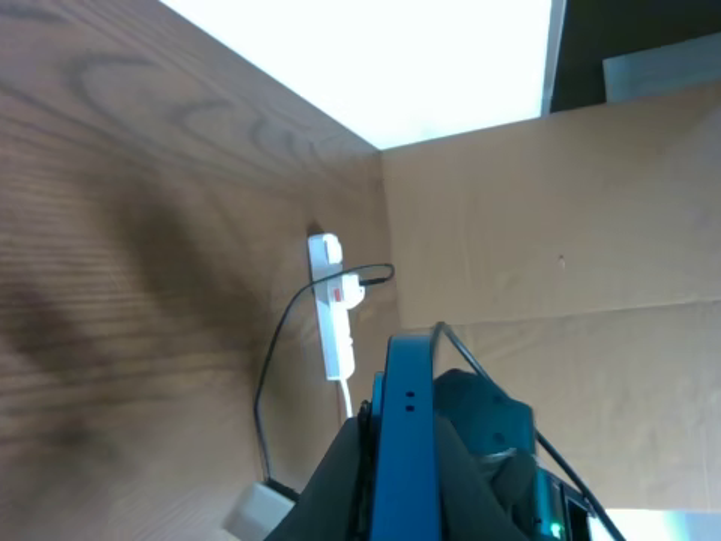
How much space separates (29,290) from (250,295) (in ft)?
0.804

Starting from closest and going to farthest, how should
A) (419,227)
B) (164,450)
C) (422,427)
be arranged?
(422,427)
(164,450)
(419,227)

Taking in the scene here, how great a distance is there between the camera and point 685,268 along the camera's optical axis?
86.5 centimetres

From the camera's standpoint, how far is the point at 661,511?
0.900 m

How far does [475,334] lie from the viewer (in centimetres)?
101.9

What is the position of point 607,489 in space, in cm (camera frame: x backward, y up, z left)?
(-93.3, -43.8, -49.5)

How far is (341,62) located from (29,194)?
42.8cm

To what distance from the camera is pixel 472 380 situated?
0.294m

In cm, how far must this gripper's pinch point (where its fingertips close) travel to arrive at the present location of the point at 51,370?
29.9

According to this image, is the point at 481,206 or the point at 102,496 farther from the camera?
the point at 481,206

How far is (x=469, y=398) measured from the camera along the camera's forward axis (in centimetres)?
28.0

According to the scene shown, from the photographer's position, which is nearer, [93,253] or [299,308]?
[93,253]

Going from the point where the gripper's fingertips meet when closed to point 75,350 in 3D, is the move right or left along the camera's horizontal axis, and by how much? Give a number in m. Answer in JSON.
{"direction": "left", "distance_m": 0.193}

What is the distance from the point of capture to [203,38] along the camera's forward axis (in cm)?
51.5

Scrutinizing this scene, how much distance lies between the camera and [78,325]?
1.112ft

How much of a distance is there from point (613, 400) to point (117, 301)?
90.5 cm

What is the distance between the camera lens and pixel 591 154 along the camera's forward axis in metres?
0.919

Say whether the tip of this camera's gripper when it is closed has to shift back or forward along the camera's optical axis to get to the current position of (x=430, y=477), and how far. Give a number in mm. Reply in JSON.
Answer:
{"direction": "back", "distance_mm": 28}

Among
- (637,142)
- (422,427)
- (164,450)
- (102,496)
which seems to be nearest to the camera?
(422,427)

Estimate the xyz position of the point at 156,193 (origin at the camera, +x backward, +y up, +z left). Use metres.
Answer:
(-0.425, 0.065, 0.170)

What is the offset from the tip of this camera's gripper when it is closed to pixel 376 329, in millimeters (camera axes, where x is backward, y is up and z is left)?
(-833, -78, -25)

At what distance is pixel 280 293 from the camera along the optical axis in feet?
1.977

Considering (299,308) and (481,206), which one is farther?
(481,206)

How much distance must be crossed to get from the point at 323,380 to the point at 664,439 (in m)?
0.694

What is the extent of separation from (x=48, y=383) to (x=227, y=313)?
0.642 feet

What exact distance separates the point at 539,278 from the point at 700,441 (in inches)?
16.89

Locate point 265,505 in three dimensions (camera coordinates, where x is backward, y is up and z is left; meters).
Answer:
(-0.218, -0.104, 0.042)
